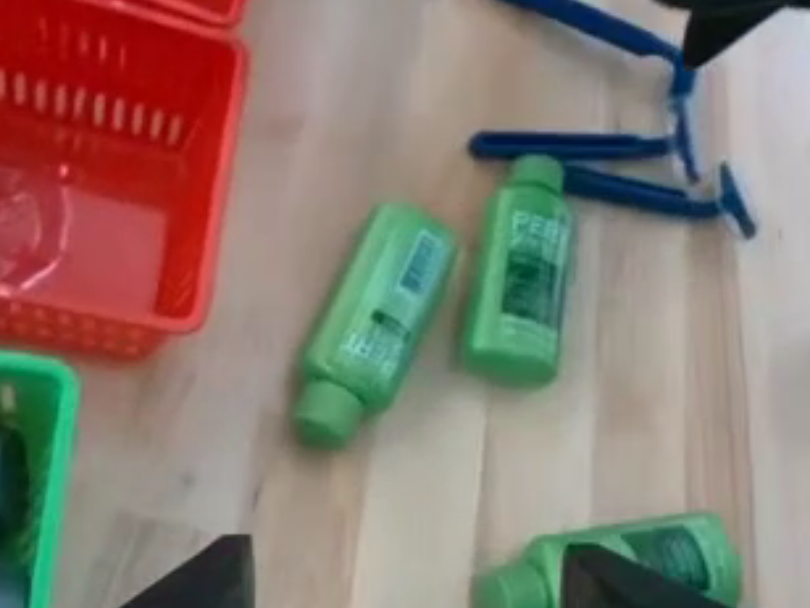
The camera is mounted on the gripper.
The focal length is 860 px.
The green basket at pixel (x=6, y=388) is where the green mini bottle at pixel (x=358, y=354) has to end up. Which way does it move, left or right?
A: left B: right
A: left
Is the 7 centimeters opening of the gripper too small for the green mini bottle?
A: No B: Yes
A: No
